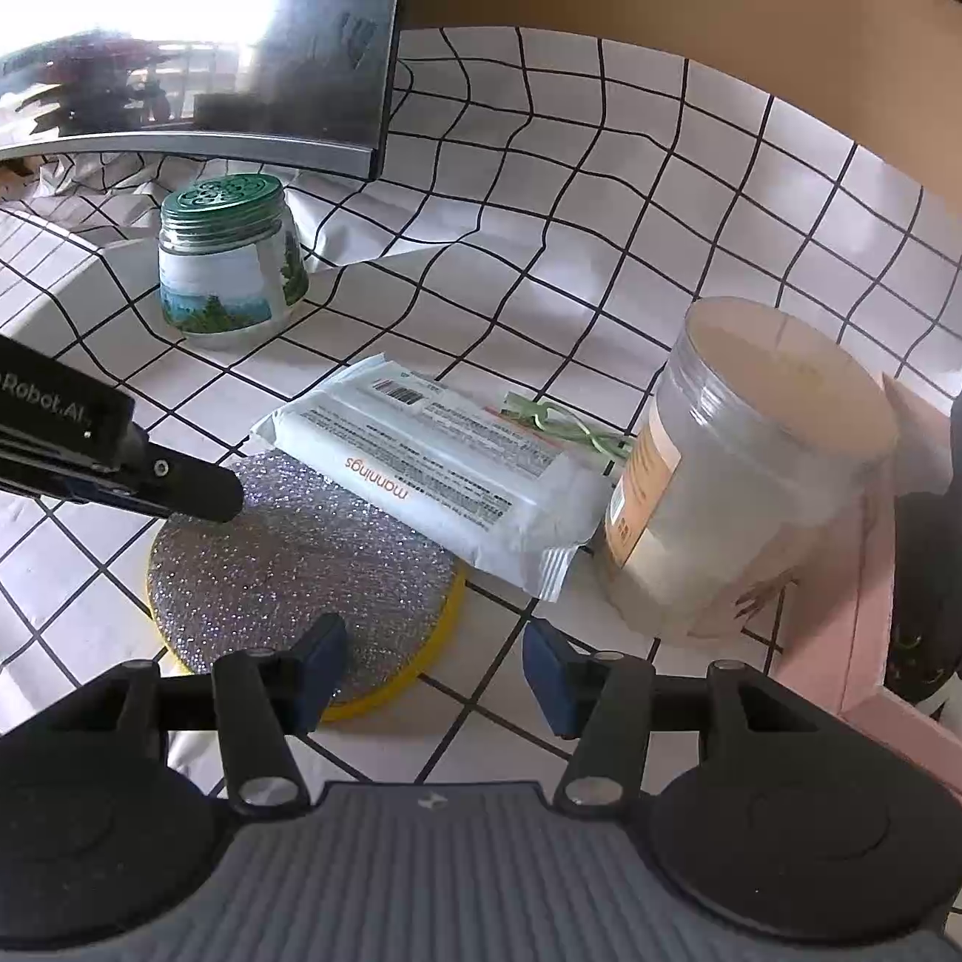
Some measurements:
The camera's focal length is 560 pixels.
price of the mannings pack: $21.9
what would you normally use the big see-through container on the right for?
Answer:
it's normally used for storing things like food.
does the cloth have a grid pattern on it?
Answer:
yes, it does
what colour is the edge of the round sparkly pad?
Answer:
yellow
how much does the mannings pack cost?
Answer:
the mannings pack costs $21.9.
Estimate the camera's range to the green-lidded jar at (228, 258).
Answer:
0.23 m
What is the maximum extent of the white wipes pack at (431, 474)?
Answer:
0.12 m
